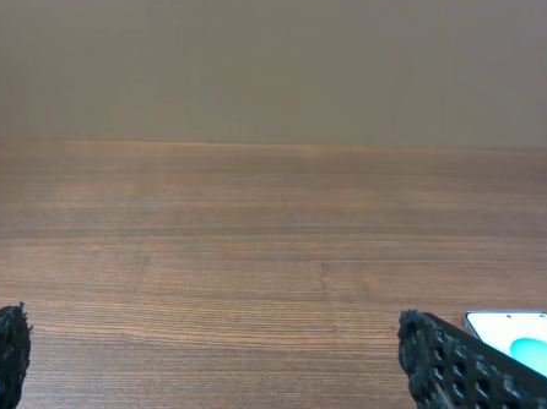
Q1. Robot self-check: advance 0.09 metres in gripper direction; still short of the phone? True or false?
A1. True

Q2. Measure the sideways offset of the phone from the jaws. [m]
A2. My estimate is 0.231 metres to the right.

Q3. wrist camera: gripper needs up or down to point at the phone?
A3. It's down.

